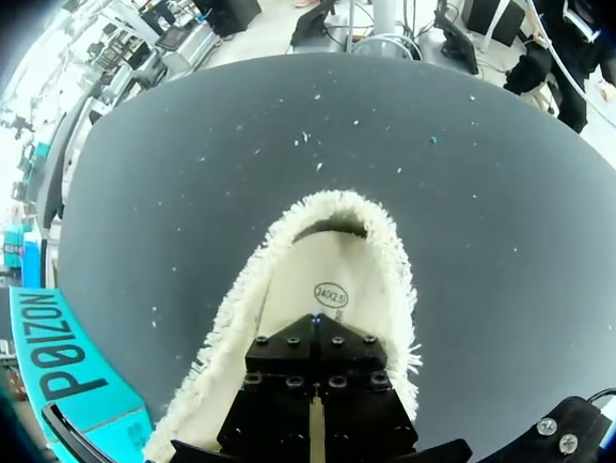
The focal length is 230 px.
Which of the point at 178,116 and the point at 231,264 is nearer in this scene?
the point at 231,264

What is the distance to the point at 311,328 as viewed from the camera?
0.10 meters

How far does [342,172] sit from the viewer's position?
5.21 inches

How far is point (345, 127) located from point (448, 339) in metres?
0.15

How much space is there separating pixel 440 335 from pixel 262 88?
0.728 feet

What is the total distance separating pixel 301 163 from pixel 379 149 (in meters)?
0.05

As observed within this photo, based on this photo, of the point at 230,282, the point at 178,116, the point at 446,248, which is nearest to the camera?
the point at 446,248

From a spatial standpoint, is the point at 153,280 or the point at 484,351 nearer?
the point at 484,351

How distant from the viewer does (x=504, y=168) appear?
10.7 cm

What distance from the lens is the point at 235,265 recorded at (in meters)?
0.14

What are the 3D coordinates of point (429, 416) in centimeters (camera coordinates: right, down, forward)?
(7.9, 12.2, 9.5)

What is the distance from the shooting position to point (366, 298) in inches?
4.07

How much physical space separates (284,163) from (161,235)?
11.9 centimetres

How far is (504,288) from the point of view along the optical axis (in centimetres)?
9.8

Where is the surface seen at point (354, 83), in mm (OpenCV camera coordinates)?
(34, -111, 141)

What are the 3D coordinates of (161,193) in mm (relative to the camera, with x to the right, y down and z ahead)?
(-130, -35, 168)

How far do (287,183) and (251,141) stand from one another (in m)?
0.05

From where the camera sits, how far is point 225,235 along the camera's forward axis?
0.474ft

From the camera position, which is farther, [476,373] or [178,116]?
[178,116]

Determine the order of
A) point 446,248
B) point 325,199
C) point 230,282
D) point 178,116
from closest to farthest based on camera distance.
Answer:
1. point 325,199
2. point 446,248
3. point 230,282
4. point 178,116

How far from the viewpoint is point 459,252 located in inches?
4.30

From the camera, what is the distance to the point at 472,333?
9.9 cm

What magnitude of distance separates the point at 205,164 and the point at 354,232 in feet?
0.42
